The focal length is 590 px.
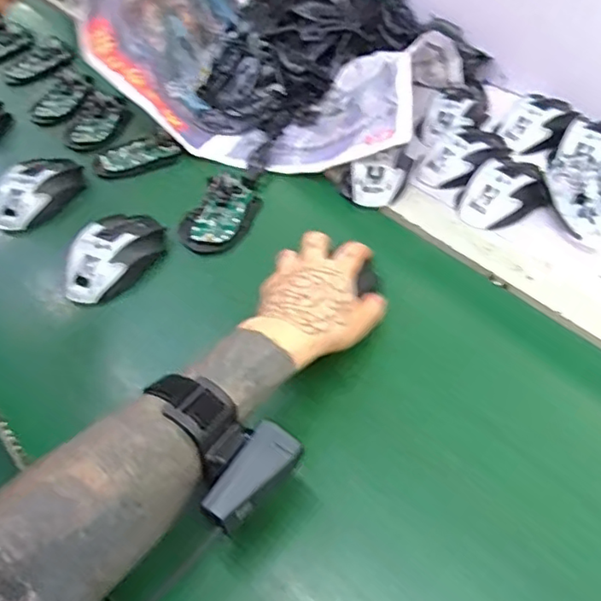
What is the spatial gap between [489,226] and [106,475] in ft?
1.402

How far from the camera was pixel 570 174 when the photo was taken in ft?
1.943

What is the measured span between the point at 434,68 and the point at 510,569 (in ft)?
2.090

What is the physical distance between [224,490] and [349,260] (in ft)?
0.718

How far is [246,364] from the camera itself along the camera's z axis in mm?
402

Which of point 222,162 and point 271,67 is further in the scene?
point 271,67

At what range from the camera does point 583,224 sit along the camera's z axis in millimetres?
559

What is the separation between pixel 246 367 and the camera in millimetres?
401

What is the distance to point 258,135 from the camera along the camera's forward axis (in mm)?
754

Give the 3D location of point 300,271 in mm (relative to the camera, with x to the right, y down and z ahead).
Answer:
(2, -24, 481)

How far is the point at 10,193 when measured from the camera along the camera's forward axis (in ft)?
2.241

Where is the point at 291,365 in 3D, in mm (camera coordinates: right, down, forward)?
(-5, 47, 424)

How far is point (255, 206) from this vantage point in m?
0.665

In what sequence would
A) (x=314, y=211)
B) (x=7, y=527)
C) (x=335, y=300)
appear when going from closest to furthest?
(x=7, y=527) → (x=335, y=300) → (x=314, y=211)

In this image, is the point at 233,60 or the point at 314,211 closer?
the point at 314,211

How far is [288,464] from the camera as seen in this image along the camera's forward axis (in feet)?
1.254

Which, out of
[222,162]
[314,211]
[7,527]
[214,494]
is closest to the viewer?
[7,527]

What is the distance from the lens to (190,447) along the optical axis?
1.215 feet

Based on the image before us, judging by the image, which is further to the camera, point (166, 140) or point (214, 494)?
point (166, 140)

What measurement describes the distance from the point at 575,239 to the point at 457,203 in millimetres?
131

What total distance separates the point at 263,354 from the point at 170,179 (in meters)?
0.392

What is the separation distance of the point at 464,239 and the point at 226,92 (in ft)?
1.311

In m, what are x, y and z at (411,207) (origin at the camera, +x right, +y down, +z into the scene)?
(0.122, -0.101, 0.626)
